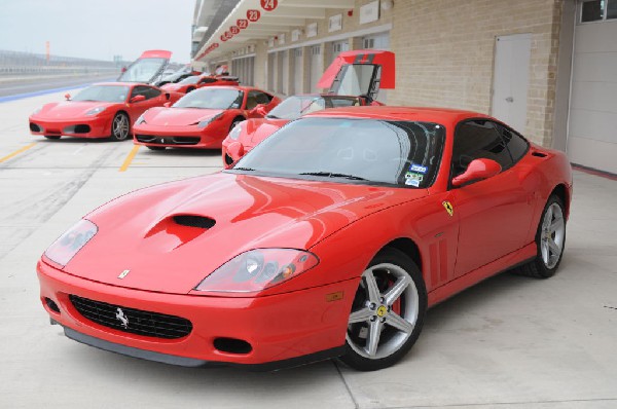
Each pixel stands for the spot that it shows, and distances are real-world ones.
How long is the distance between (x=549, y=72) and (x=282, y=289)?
9848mm

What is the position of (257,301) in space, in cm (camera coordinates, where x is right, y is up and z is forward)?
(-21, -40, 322)

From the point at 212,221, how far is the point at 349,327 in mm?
827

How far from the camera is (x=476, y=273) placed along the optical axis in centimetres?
459

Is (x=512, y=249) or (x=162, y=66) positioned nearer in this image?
(x=512, y=249)

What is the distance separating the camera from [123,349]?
11.4 ft

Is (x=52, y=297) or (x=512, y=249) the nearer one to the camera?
(x=52, y=297)

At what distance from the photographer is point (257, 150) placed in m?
5.01

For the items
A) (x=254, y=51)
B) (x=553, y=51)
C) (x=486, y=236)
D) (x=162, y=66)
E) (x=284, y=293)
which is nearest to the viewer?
(x=284, y=293)

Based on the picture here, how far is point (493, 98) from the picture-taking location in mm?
14109

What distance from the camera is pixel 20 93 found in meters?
41.4

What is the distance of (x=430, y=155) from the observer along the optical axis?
443cm

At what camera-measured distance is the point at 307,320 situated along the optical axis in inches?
132

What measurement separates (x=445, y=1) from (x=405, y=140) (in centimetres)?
1244

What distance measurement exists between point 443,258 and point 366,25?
1943 cm

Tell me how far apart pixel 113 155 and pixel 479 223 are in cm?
1013

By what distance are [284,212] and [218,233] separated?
0.36 meters

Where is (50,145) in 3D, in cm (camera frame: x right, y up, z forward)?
(-497, 114, 1514)

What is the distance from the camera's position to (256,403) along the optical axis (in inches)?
133

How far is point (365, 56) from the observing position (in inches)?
525

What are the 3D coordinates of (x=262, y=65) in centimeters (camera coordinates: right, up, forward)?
(-283, 861, 4844)

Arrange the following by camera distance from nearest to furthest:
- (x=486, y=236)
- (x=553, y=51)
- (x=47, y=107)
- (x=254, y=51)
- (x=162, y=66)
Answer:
1. (x=486, y=236)
2. (x=553, y=51)
3. (x=47, y=107)
4. (x=162, y=66)
5. (x=254, y=51)

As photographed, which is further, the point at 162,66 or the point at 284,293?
the point at 162,66
